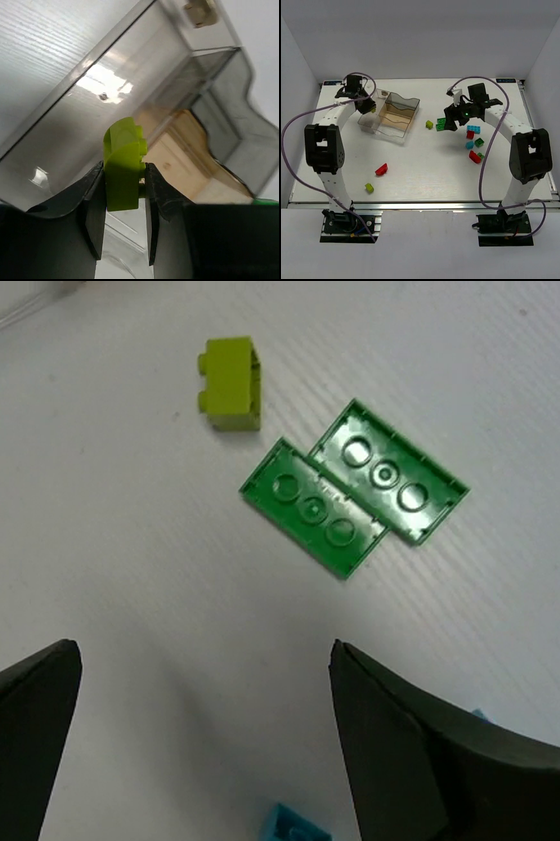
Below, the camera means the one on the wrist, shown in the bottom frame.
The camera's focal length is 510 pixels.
Relative to the jaws, the side-to-side position of the yellow-green lego at column 233, row 381 is 9 millimetres right.
The yellow-green lego at column 233, row 381 lies ahead of the gripper tips, along the gripper axis, by 121 millimetres.
